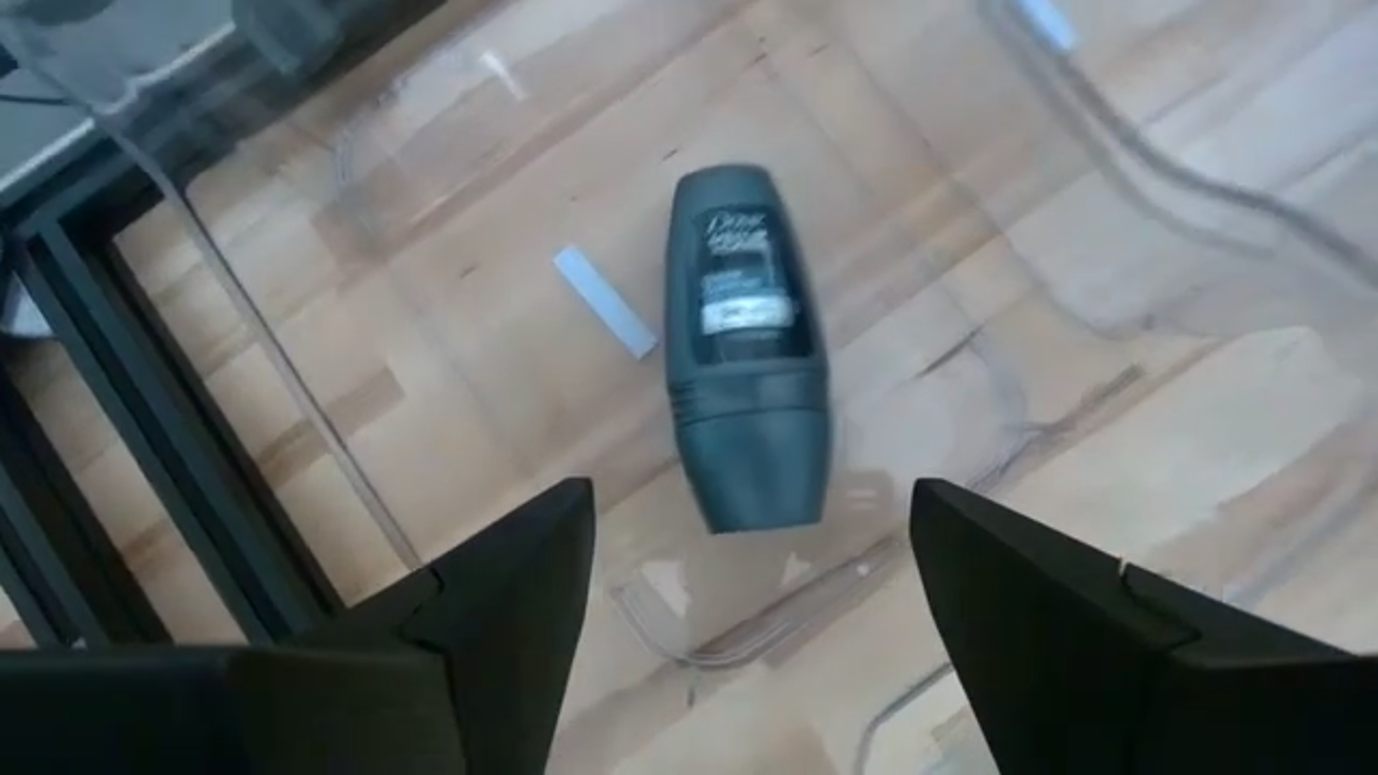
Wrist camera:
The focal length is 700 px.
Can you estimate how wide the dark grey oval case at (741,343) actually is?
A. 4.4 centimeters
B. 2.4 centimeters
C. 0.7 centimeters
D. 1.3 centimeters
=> A. 4.4 centimeters
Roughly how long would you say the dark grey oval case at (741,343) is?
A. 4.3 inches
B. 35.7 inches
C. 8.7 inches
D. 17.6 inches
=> A. 4.3 inches
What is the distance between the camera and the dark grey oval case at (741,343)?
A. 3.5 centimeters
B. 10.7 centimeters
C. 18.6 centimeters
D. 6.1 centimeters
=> C. 18.6 centimeters
